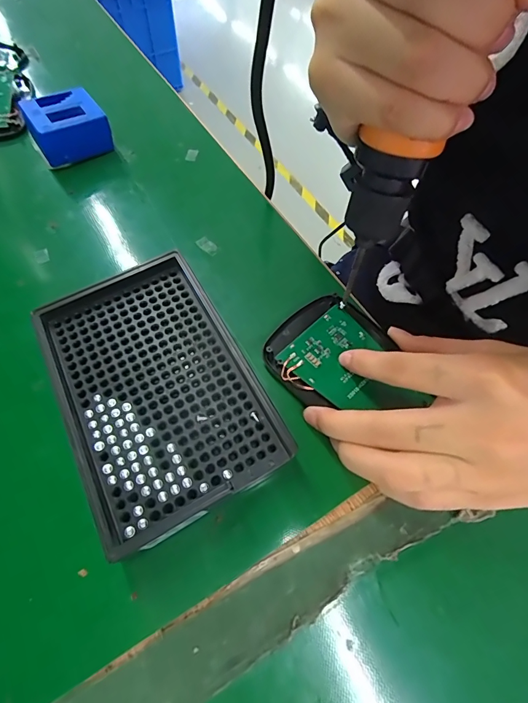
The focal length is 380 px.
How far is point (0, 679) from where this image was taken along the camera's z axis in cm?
16.0

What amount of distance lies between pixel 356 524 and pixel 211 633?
77 millimetres

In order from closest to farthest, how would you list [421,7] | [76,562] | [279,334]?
[421,7], [76,562], [279,334]

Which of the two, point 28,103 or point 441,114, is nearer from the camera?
point 441,114

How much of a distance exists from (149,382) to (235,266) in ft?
0.325

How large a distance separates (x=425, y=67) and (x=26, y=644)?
0.262 meters

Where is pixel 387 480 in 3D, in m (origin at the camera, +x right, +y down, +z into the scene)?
(0.051, 0.053, 0.167)

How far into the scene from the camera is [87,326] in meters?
0.215

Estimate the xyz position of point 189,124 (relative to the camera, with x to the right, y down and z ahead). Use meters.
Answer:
(-0.065, -0.197, 0.317)

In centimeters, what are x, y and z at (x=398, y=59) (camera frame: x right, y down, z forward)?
(4.2, -9.3, 11.6)

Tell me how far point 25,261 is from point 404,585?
284 millimetres

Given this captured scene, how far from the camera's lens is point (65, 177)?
0.289 m

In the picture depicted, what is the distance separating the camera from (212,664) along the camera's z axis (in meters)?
0.163

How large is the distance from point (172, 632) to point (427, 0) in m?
0.243

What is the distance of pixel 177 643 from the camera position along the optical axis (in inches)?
6.57

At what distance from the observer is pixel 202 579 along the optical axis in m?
0.177

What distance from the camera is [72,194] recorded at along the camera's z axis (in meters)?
0.281

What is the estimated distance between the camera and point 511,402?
14.9 cm

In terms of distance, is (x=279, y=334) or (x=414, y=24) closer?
(x=414, y=24)

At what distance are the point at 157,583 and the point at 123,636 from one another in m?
0.021

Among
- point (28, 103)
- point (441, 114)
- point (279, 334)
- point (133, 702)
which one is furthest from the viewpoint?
point (28, 103)

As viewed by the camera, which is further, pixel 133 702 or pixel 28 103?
pixel 28 103

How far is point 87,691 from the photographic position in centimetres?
16.0
